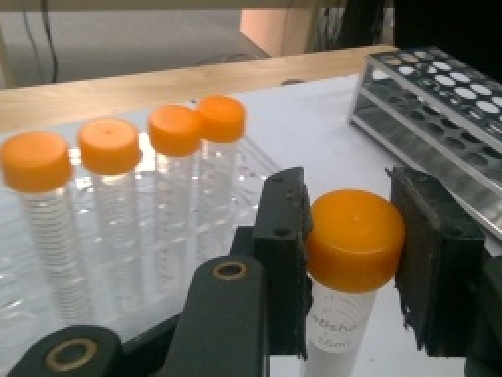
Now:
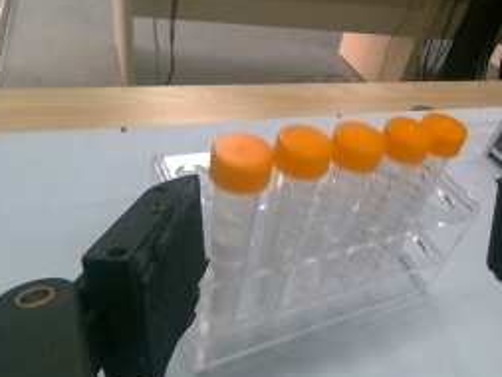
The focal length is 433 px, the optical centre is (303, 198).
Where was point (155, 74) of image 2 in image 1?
[38, 73]
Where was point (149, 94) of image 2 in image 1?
out of view
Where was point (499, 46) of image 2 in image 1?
[389, 9]
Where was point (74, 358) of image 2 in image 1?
on the gripper
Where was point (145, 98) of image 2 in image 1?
out of view
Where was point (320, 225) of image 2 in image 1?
[105, 232]
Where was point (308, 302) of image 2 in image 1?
[132, 310]
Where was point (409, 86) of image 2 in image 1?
[281, 60]
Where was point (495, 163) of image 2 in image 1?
[358, 131]
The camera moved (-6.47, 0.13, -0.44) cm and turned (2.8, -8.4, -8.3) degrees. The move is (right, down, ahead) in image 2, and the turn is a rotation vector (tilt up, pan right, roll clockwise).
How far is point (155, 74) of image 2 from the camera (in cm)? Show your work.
In image 1: (38, 73)
Lens distortion: small
Corrected for the turn = (38, 73) rotated by (-2.8, 8.4, 8.3) degrees = (138, 74)
Disparity in x = 138 - 155 = -17 px
Pixels from centre = 138 - 303 = -165 px
Depth = (focal length * move right - pixels from centre * move ahead) / disparity = (433 * (-6.47) - (-165) * (-0.44)) / (-17) = (-2801.51 - 72.6) / (-17) = -2874.11 / (-17) = 169.1 cm
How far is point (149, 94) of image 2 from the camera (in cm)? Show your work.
In image 1: out of view, so can't triangulate
Estimated depth ~ 42.3 cm
